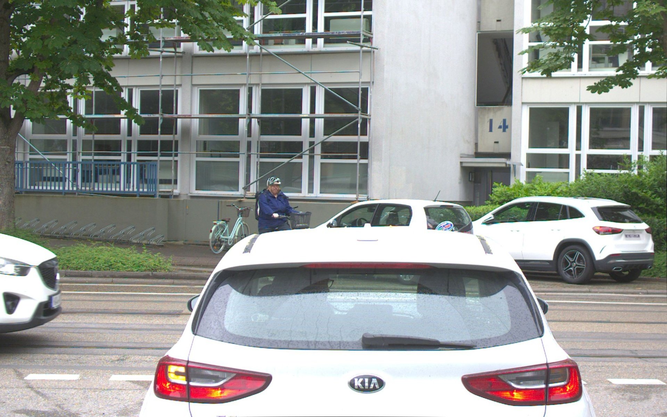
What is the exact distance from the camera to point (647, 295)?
65.5 ft

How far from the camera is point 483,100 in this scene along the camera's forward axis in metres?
36.7

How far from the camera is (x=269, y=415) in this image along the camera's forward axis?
13.3ft

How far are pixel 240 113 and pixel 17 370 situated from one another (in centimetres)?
2380

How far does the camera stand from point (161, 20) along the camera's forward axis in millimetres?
26348

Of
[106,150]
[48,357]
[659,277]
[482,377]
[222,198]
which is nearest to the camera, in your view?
[482,377]

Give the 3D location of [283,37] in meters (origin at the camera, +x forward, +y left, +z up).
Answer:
(30.53, 1.22, 4.24)

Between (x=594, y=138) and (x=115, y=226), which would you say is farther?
(x=594, y=138)

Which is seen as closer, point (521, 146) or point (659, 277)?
point (659, 277)

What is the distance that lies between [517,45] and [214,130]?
1534 centimetres

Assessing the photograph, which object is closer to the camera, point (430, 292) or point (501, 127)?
point (430, 292)

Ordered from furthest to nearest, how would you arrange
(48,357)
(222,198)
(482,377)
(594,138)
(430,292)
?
1. (594,138)
2. (222,198)
3. (48,357)
4. (430,292)
5. (482,377)

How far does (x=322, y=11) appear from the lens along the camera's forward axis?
3050 cm

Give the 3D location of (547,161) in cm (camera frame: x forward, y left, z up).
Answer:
(3713, -674, 132)

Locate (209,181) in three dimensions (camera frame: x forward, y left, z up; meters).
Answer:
(32.08, 3.29, 0.61)

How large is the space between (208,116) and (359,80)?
13.5 ft

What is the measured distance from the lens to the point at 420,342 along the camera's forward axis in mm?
4348

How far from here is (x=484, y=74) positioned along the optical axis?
36.6m

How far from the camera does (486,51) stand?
3657 cm

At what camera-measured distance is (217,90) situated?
32.4 meters

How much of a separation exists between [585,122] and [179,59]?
1190cm

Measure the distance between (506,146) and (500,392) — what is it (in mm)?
32872

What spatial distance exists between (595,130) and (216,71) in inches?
442
